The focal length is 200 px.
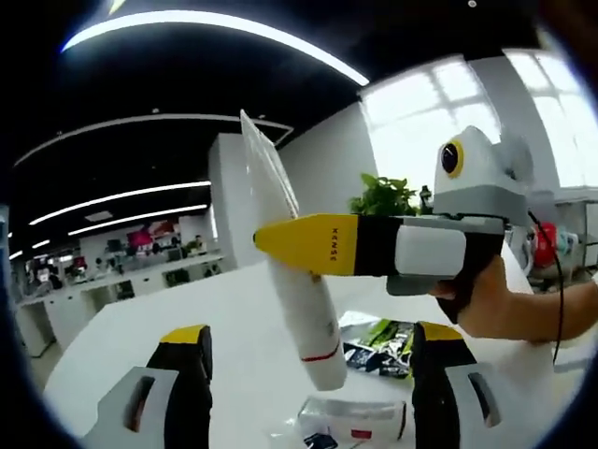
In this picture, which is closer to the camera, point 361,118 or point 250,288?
point 250,288

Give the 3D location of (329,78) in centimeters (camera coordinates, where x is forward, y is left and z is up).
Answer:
(195.3, -27.6, 203.7)

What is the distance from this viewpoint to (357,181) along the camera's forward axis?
98.57 inches

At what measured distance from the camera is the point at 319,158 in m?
2.917

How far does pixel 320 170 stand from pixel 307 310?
3.009 meters

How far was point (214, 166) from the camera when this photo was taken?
8.983ft

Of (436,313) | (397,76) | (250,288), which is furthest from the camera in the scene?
(397,76)

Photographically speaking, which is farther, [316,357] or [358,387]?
[358,387]

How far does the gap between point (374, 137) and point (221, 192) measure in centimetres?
221.4

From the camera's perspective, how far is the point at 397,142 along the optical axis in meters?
2.030

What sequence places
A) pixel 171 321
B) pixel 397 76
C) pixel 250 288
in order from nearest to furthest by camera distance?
pixel 171 321 → pixel 250 288 → pixel 397 76

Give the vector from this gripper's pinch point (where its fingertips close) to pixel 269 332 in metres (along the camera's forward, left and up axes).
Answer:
(0.185, 0.064, -0.117)

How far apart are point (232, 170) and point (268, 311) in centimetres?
271.6

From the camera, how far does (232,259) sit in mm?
2594

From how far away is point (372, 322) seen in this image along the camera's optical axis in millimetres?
278

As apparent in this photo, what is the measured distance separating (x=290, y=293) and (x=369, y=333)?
20.2cm

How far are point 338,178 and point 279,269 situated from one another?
2.775m

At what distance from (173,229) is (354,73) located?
4.820 meters

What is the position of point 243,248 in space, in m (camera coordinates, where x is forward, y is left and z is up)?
(2.638, 0.894, -0.174)

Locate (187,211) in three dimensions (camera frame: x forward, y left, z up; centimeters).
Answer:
(430.4, 304.2, 60.2)

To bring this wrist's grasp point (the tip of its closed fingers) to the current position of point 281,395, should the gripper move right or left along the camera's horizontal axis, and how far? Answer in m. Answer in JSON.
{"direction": "left", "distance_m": 0.025}

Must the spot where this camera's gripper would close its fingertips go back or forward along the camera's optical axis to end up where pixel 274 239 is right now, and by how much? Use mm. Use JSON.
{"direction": "back", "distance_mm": 26}

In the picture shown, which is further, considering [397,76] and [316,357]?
[397,76]

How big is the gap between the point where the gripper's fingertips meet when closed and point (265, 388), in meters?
0.138

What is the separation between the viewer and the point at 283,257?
0.321ft

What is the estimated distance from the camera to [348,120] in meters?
2.439

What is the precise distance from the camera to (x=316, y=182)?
3.012 metres
